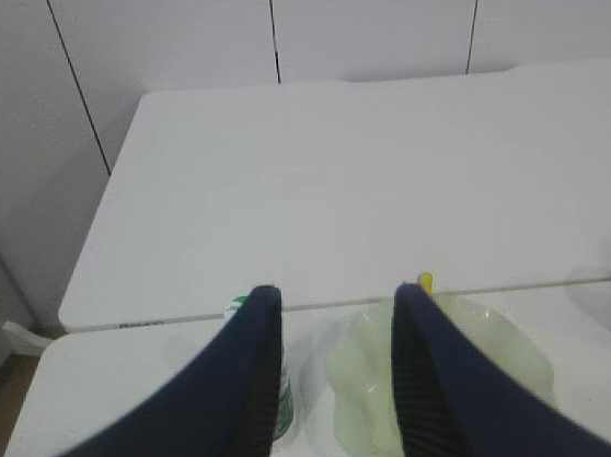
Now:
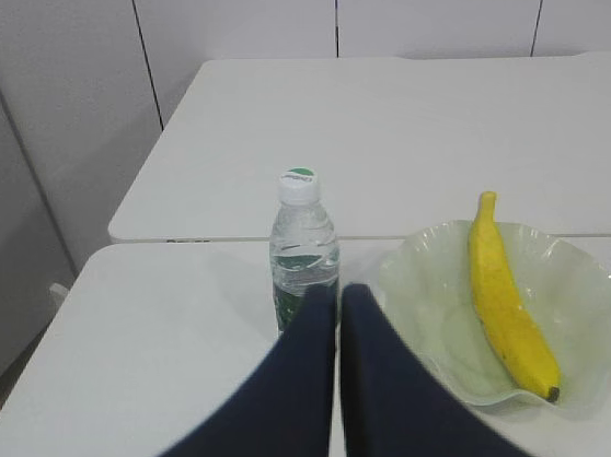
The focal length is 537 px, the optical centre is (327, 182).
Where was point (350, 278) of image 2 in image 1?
[302, 359]
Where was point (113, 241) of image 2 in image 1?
[66, 330]
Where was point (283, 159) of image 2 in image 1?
[230, 215]
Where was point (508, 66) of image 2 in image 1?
[445, 87]
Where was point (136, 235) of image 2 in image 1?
[87, 322]
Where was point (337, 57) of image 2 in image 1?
[279, 83]
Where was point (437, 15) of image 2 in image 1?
[374, 41]
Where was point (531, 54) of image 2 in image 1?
[466, 71]
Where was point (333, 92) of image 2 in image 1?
[276, 129]
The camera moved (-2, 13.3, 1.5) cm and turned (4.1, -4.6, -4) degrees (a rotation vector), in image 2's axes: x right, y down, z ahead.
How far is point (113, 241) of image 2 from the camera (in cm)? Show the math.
Match in image 1: (66, 330)
Lens distortion: small
Corrected for the turn = (66, 330) rotated by (-4.1, 4.6, 4) degrees = (102, 349)
Parallax in y = 349 − 241 = 108 px
Pixels from centre = 349 − 182 = 167 px
Depth = (focal length × move down − pixels from centre × move ahead) ÷ parallax = (537 × 13.3 − 167 × 1.5) ÷ 108 = (7142.1 − 250.5) ÷ 108 = 6891.6 ÷ 108 = 63.8 cm
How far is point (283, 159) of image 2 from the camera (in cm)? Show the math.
Match in image 1: (230, 215)
Lens distortion: small
Corrected for the turn = (230, 215) rotated by (-4.1, 4.6, 4) degrees = (270, 248)
Parallax in y = 248 − 159 = 89 px
Pixels from centre = 248 − 182 = 66 px
Depth = (focal length × move down − pixels from centre × move ahead) ÷ parallax = (537 × 13.3 − 66 × 1.5) ÷ 89 = (7142.1 − 99) ÷ 89 = 7043.1 ÷ 89 = 79.1 cm
